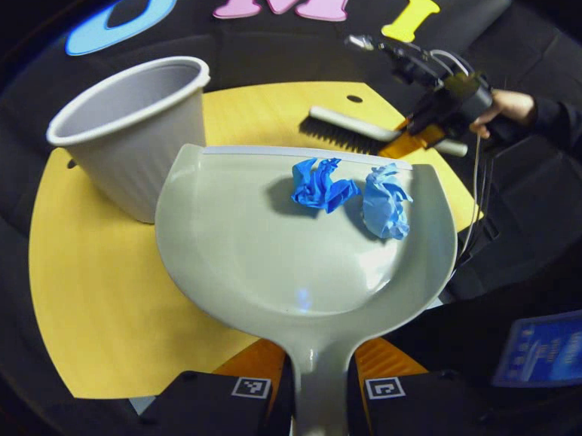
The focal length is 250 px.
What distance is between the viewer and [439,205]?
5.74 inches

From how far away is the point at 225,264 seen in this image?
5.84 inches

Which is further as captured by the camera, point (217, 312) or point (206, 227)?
point (206, 227)

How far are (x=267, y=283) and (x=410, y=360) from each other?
9.7 cm

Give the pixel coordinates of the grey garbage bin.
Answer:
[137,132]

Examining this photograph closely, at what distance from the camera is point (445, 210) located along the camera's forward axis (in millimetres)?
141

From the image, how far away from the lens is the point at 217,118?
1.182ft

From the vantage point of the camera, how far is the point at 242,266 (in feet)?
0.488

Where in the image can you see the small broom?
(344, 132)

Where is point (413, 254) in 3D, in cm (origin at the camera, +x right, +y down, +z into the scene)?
(8.3, 2.7, 14.6)

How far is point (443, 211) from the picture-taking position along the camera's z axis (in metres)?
0.141

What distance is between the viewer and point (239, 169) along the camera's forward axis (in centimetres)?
17.2

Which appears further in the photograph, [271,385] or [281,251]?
[281,251]

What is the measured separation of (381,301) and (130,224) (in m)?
0.316

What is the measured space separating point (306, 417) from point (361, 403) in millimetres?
33

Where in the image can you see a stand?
(563, 346)

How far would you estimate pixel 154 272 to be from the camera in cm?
24.9

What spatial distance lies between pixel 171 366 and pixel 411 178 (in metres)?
0.320

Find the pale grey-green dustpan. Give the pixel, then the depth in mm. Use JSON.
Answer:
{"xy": [288, 260], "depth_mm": 151}

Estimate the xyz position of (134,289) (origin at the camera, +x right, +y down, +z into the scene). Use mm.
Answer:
(-193, 90, 235)

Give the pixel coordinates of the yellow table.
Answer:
(99, 305)
